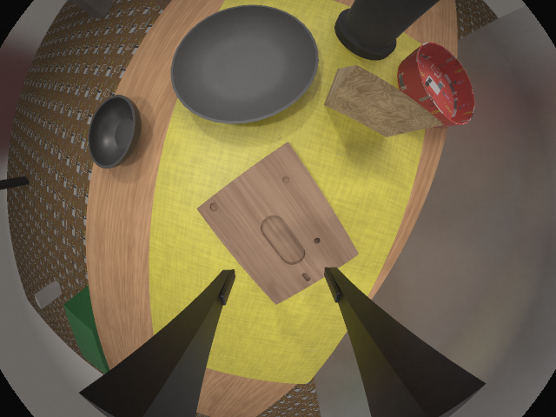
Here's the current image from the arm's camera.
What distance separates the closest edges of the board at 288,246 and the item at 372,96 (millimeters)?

66

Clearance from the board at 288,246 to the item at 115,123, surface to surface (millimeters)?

114

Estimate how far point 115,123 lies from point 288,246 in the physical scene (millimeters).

305

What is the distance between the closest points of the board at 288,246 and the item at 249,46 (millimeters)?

36

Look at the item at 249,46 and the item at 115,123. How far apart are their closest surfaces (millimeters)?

57

